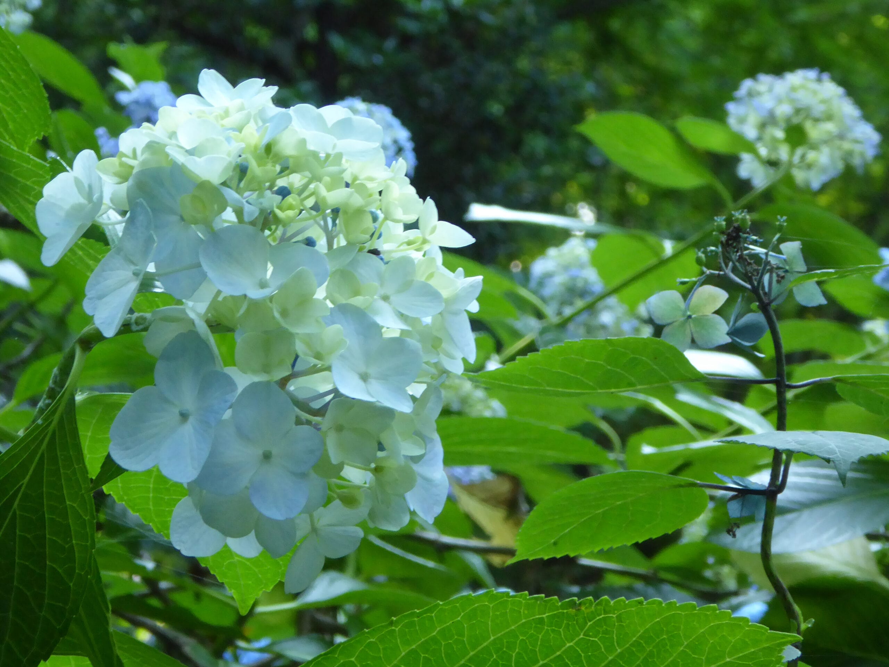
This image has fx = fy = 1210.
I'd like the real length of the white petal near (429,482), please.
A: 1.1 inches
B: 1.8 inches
A

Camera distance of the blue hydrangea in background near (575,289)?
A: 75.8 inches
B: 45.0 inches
B

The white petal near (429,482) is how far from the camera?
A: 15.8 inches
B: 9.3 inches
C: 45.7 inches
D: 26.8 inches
A

